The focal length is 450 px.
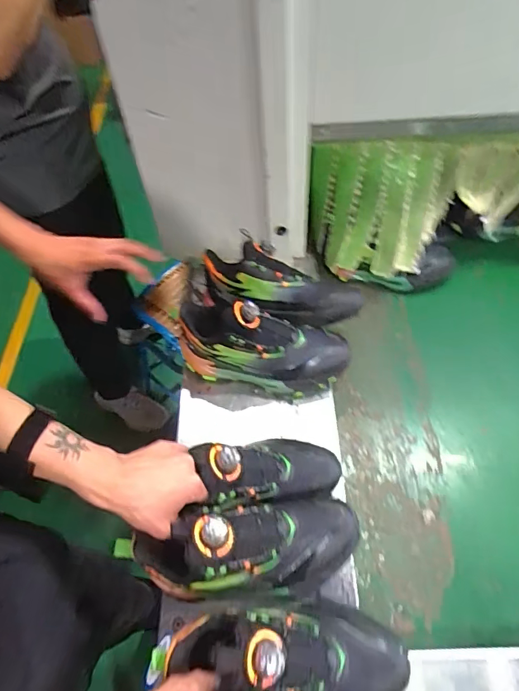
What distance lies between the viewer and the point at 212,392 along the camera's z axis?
702 millimetres

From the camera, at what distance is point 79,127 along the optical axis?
2.658ft

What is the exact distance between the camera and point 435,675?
478 millimetres

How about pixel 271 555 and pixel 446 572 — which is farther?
pixel 446 572

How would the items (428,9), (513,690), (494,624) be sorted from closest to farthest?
1. (513,690)
2. (494,624)
3. (428,9)

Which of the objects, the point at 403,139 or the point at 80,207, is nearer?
the point at 403,139

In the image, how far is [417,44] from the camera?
0.895 m

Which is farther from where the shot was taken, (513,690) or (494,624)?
(494,624)

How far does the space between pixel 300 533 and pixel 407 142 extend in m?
0.579

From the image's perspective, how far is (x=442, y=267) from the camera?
0.827 m

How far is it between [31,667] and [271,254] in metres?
0.568

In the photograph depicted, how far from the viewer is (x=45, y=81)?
0.762 metres

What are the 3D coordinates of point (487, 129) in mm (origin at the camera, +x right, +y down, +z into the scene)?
(340, -322, 667)

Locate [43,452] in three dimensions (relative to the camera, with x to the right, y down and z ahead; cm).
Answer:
(-20.2, 10.1, 41.8)

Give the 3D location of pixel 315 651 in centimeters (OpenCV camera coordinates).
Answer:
(5.5, 30.0, 43.4)

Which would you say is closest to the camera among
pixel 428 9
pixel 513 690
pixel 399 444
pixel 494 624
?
pixel 513 690

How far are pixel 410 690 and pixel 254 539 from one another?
22.8cm

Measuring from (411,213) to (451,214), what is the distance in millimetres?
133

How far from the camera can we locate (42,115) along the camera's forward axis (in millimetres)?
779

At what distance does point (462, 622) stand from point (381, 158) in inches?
25.46

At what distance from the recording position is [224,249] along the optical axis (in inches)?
32.83

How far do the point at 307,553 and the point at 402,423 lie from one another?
0.944 feet

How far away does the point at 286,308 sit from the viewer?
687 millimetres
